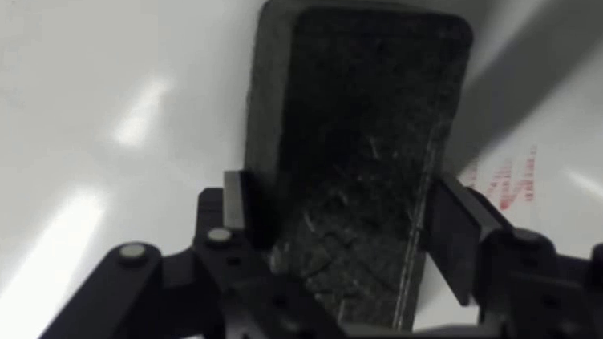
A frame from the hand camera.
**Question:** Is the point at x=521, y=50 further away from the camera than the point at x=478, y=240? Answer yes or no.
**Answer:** Yes

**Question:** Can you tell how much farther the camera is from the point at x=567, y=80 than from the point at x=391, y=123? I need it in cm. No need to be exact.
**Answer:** 4

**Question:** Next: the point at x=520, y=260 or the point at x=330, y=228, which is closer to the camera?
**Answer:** point at x=520, y=260

